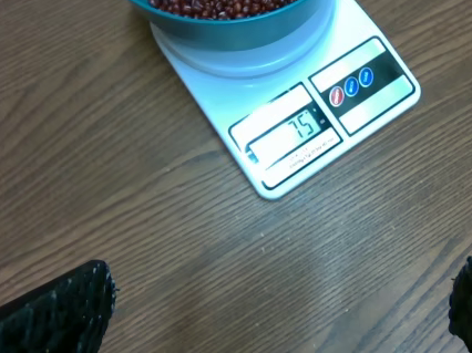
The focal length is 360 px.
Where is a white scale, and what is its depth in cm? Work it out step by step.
Position in the image: (296, 96)
Edge pixels: (208, 117), (364, 12)
Apparent size = √((364 - 208)² + (117 - 12)²) = 188 px
Actual size ≈ 15.0 cm
Depth = focal length · actual size / apparent size = 360 · 15.0 / 188 = 28.7 cm
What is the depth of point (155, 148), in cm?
28.1
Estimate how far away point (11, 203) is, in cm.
26.7
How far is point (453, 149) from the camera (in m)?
0.286
